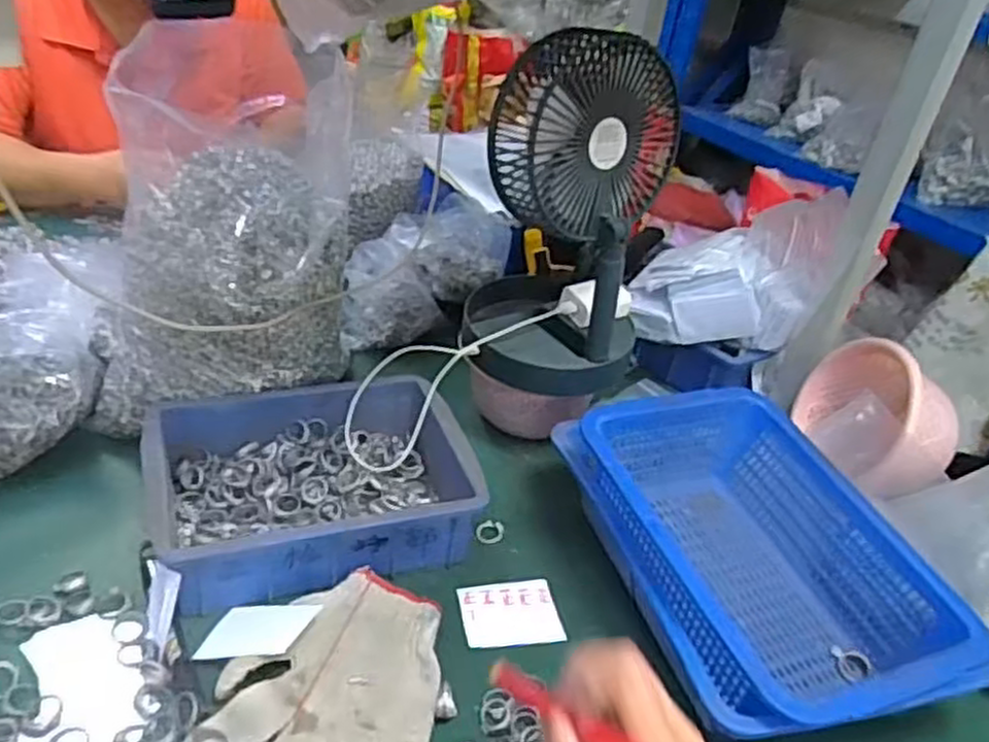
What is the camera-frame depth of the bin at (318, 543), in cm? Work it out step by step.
Edge pixels: (144, 522), (475, 454)
Actual size parallel to the image plane ≈ 27.7 cm
Size in the image = √((475 - 144)² + (522 - 454)²) = 338 px
Focal length ≈ 780 px
Depth = focal length × actual size / size in the image = 780 × 27.7 / 338 = 63.9 cm
